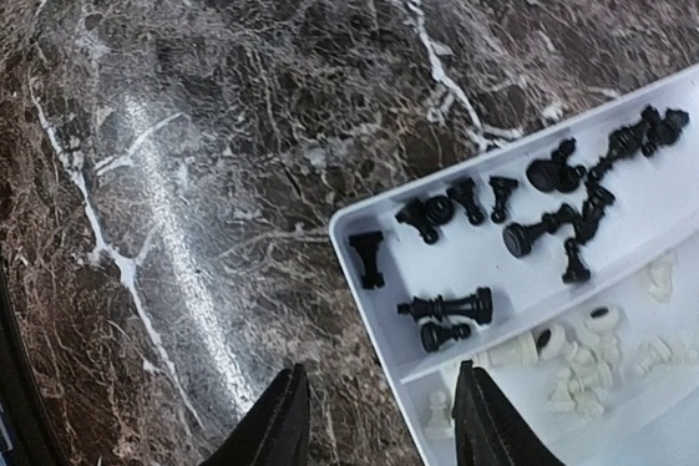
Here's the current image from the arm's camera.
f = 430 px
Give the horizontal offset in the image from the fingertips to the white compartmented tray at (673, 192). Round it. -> right by 18 cm
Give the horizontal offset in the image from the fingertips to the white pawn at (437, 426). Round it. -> right by 3 cm
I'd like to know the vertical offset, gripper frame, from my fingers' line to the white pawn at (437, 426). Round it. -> down by 10 cm
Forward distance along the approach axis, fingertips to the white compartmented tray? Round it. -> approximately 13 cm
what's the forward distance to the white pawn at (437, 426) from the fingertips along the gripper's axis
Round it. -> approximately 5 cm
